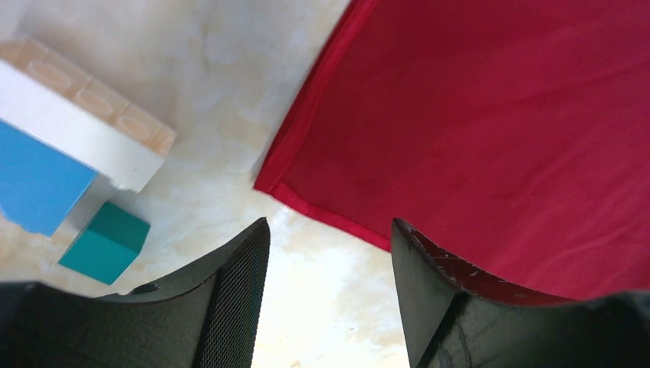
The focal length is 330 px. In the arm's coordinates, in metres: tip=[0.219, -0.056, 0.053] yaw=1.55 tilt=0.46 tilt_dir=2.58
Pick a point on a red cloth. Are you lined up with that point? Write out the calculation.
Red cloth: at (466, 128)
Spot straight below the gripper: (311, 183)
Offset right in the image ~ 0.092 m
Offset up in the image ~ 0.026 m
Image right, in the arm's axes = (cos(yaw), sin(yaw)) = (cos(1.55), sin(1.55)) = (0.021, 1.000)
Image up, in the arm's axes = (-sin(yaw), cos(yaw)) = (-1.000, 0.021)
Move = offset right * image right + offset up * image up = 0.092 * (0.021, 1.000) + 0.026 * (-1.000, 0.021) = (-0.024, 0.093) m
New position = tip + move = (0.219, -0.056) + (-0.024, 0.093) = (0.195, 0.037) m
Distance to move = sqrt((-0.024)**2 + 0.093**2) = 0.096 m
Lined up (within 0.02 m)? 0.096 >= 0.02, so no
